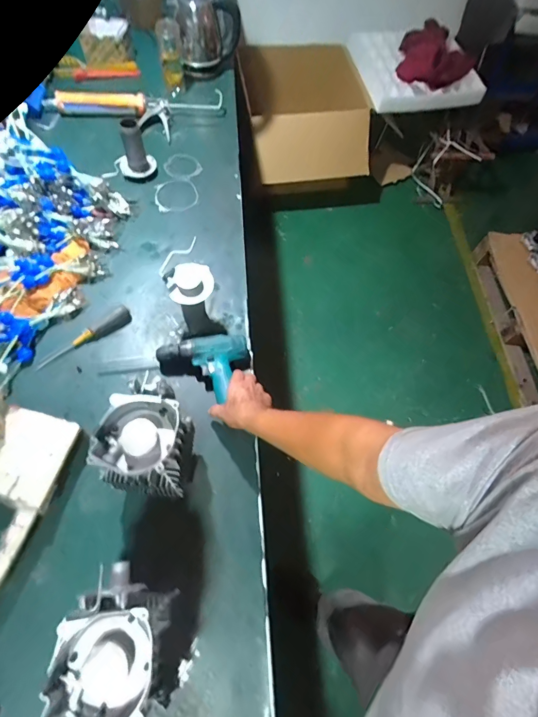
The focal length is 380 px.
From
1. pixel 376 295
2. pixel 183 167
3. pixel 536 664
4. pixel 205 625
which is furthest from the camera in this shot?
pixel 376 295

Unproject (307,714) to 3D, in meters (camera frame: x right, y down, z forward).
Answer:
(0.111, 1.036, 1.111)

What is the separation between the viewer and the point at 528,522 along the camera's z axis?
8.58 inches

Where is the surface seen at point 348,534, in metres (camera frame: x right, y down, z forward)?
(0.272, 0.602, 1.301)

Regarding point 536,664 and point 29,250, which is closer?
point 536,664

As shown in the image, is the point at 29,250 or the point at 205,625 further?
the point at 29,250

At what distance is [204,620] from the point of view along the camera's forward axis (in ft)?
2.023

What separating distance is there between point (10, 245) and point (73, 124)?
0.588 meters

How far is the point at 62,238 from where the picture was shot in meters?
0.913

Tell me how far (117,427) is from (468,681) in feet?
1.630

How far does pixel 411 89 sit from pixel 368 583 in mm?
2149

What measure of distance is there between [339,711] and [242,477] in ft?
2.972

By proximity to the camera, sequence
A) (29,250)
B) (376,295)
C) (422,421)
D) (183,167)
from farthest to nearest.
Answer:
(376,295) → (422,421) → (183,167) → (29,250)

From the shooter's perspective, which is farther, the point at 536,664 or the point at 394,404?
the point at 394,404

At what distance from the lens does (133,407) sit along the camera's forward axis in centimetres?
56.7

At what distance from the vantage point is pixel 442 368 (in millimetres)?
1650

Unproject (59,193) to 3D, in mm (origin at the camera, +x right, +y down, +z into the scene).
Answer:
(-503, -396, 917)

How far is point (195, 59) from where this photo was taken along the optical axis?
131.7 cm

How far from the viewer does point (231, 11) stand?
4.081ft

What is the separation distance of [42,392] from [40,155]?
0.578 meters

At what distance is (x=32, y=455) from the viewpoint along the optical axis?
2.143ft

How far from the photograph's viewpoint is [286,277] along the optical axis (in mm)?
1985

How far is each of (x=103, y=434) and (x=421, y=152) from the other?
228.6 cm
